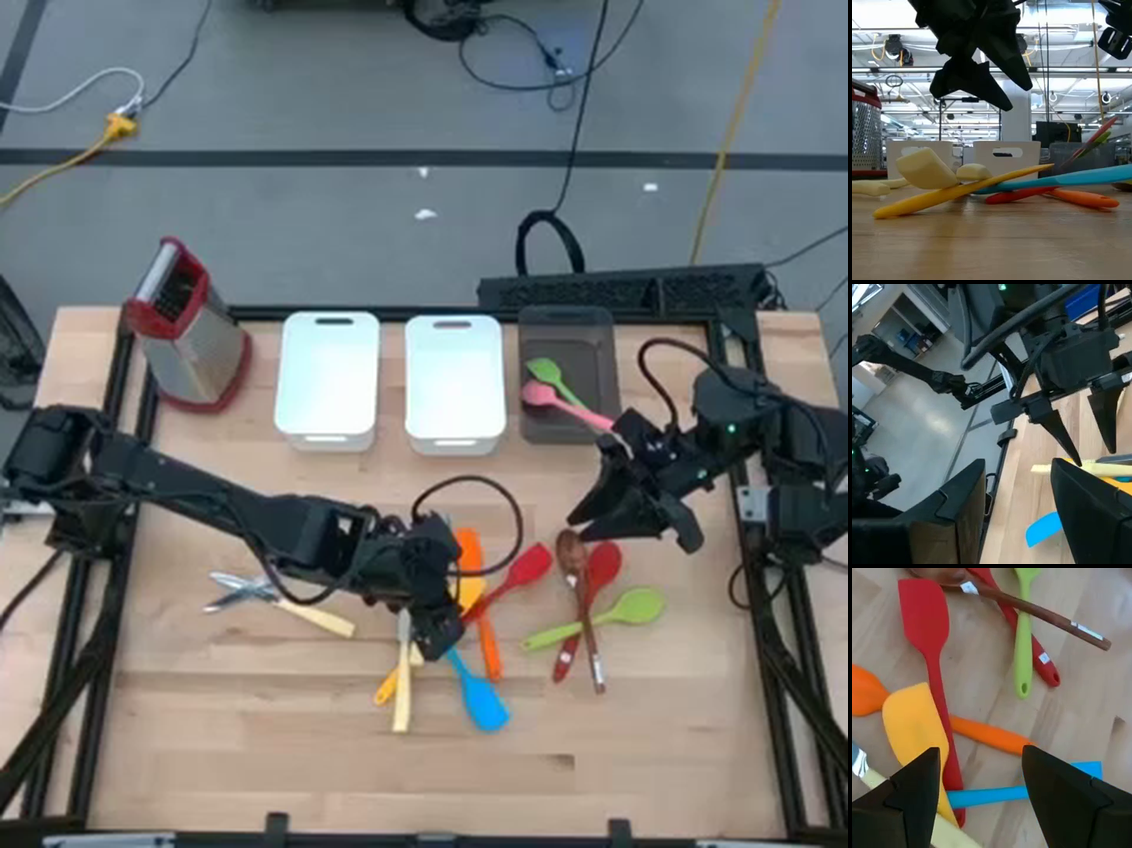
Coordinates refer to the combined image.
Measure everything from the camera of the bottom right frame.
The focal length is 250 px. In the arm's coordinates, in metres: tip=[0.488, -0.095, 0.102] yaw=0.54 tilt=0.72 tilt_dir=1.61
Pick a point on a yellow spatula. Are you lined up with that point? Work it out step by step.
Yellow spatula: pixel (912, 736)
Spot straight below the gripper: (921, 765)
Offset right in the image ≈ -0.016 m
Offset up in the image ≈ 0.016 m
Image right, in the arm's axes = (cos(yaw), sin(yaw)) = (cos(0.54), sin(0.54)) = (0.858, 0.514)
Image up, in the arm's axes = (-sin(yaw), cos(yaw)) = (-0.514, 0.858)
Move = offset right × image right + offset up × image up = -0.016 × (0.858, 0.514) + 0.016 × (-0.514, 0.858) = (-0.022, 0.006) m
Target = tip + move = (0.488, -0.095) + (-0.022, 0.006) = (0.466, -0.089) m
Length of the move = √((-0.022)² + 0.006²) = 0.023 m
Lined up (within 0.02 m)? 0.023 ≥ 0.02, so no
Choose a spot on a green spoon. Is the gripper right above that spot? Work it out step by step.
Green spoon: pixel (1023, 625)
Spot straight below the gripper: (921, 765)
Offset right in the image ≈ 0.087 m
Offset up in the image ≈ 0.129 m
Image right, in the arm's axes = (cos(yaw), sin(yaw)) = (cos(0.54), sin(0.54)) = (0.858, 0.514)
Image up, in the arm's axes = (-sin(yaw), cos(yaw)) = (-0.514, 0.858)
Move = offset right × image right + offset up × image up = 0.087 × (0.858, 0.514) + 0.129 × (-0.514, 0.858) = (0.008, 0.155) m
Target = tip + move = (0.488, -0.095) + (0.008, 0.155) = (0.496, 0.060) m
Length of the move = √(0.008² + 0.155²) = 0.155 m
Lined up (within 0.02 m)? 0.155 ≥ 0.02, so no
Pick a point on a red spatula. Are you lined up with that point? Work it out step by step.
Red spatula: pixel (929, 650)
Spot straight below the gripper: (921, 765)
Offset right in the image ≈ -0.003 m
Offset up in the image ≈ 0.089 m
Image right, in the arm's axes = (cos(yaw), sin(yaw)) = (cos(0.54), sin(0.54)) = (0.858, 0.514)
Image up, in the arm's axes = (-sin(yaw), cos(yaw)) = (-0.514, 0.858)
Move = offset right × image right + offset up × image up = -0.003 × (0.858, 0.514) + 0.089 × (-0.514, 0.858) = (-0.048, 0.075) m
Target = tip + move = (0.488, -0.095) + (-0.048, 0.075) = (0.440, -0.020) m
Length of the move = √((-0.048)² + 0.075²) = 0.089 m
Lined up (within 0.02 m)? 0.089 ≥ 0.02, so no
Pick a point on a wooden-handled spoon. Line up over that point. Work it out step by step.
Wooden-handled spoon: pixel (1039, 614)
Spot straight below the gripper: (921, 765)
Offset right in the image ≈ 0.102 m
Offset up in the image ≈ 0.142 m
Image right, in the arm's axes = (cos(yaw), sin(yaw)) = (cos(0.54), sin(0.54)) = (0.858, 0.514)
Image up, in the arm's axes = (-sin(yaw), cos(yaw)) = (-0.514, 0.858)
Move = offset right × image right + offset up × image up = 0.102 × (0.858, 0.514) + 0.142 × (-0.514, 0.858) = (0.015, 0.174) m
Target = tip + move = (0.488, -0.095) + (0.015, 0.174) = (0.503, 0.079) m
Length of the move = √(0.015² + 0.174²) = 0.175 m
Lined up to begin with (within 0.02 m)? 0.175 ≥ 0.02, so no
